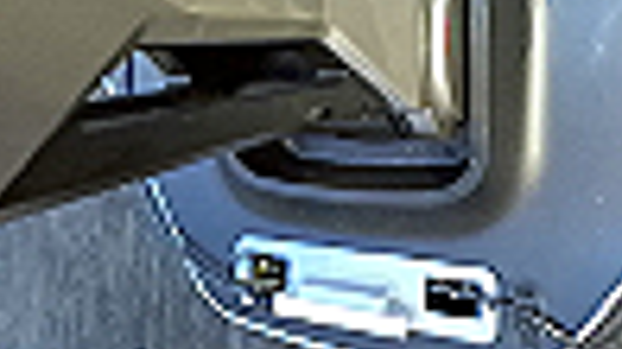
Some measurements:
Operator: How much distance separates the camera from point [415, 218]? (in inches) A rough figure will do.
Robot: 17
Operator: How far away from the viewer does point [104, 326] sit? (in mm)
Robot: 1190
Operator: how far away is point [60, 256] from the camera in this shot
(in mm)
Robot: 1209
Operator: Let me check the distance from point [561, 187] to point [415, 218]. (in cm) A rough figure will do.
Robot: 11
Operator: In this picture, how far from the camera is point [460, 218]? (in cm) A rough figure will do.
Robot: 41
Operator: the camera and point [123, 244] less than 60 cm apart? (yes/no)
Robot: No.
